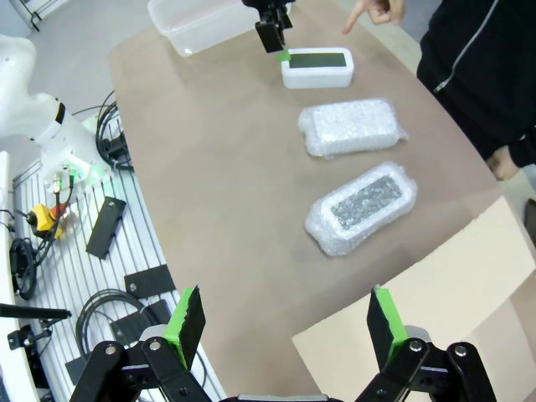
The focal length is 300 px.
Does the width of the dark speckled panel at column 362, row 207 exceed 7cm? No
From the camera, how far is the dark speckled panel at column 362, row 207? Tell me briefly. The depth is 42.2cm.
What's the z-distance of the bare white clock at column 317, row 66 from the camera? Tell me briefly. 52.1cm or so.
